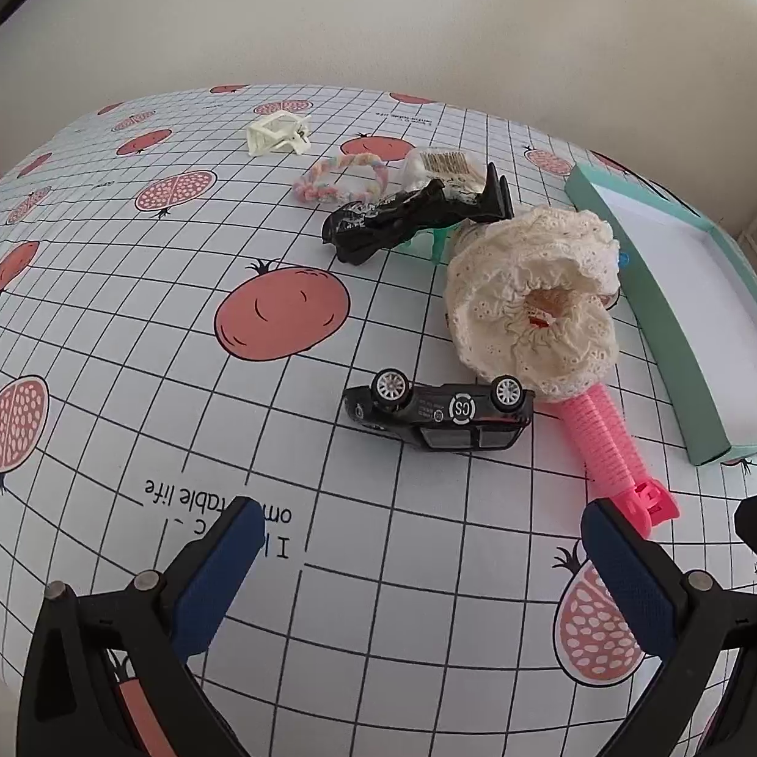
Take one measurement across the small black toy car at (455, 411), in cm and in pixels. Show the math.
Real size ≈ 7.1 cm
Edges: (344, 405), (532, 416)
Size in pixels = √((532 - 344)² + (416 - 405)²) = 188 px
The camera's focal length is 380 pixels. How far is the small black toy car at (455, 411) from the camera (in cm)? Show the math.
Distance from the camera = focal length × real size / size in pixels = 380 × 7.1 / 188 = 14.4 cm
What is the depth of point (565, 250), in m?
0.131
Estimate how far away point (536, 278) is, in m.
0.140
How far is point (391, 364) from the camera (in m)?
0.173
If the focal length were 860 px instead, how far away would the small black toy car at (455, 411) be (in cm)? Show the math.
Distance from the camera = focal length × real size / size in pixels = 860 × 7.1 / 188 = 32.5 cm
